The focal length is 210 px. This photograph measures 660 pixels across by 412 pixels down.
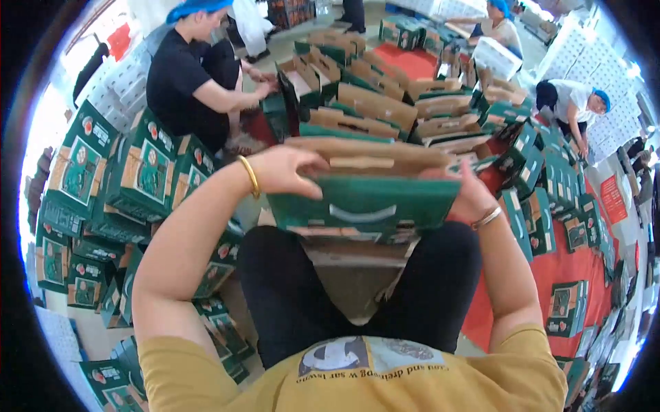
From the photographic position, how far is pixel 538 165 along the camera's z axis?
0.741 metres

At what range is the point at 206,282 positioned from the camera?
0.534 metres

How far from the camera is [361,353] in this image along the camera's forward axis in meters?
0.240

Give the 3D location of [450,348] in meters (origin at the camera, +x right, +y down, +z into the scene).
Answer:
(0.243, 0.326, 0.374)

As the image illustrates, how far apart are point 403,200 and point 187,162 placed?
71.6 cm

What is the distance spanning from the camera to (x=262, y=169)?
26.9cm

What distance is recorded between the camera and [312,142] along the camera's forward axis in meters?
0.316

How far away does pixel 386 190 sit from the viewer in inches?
13.38

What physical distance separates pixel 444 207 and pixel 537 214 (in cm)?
81.9

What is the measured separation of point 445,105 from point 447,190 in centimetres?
60.7

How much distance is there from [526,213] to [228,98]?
136.0cm

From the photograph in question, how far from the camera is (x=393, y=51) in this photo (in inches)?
53.00

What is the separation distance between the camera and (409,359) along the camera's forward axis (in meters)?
0.211

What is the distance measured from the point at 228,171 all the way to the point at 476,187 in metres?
0.371

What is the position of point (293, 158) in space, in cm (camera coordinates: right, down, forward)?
(-7.3, -7.1, 28.5)

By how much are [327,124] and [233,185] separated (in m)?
0.531

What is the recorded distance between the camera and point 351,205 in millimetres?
352

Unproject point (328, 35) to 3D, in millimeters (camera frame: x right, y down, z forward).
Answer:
(-96, -925, 844)
